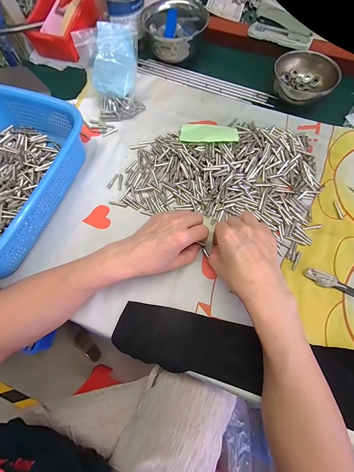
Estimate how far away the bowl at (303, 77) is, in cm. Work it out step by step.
Edges: (274, 76), (341, 76)
True span ≈ 12.0 cm
Span in the image = 341 - 274 = 67 px
Focal length ≈ 220 px
Depth = focal length · true span / span in the image = 220 · 12.0 / 67 = 39.4 cm
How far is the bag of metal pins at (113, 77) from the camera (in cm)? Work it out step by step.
Edges: (98, 21), (131, 118)
True span ≈ 17.0 cm
Span in the image = √((131 - 98)² + (118 - 21)²) = 102 px
Depth = focal length · true span / span in the image = 220 · 17.0 / 102 = 36.7 cm
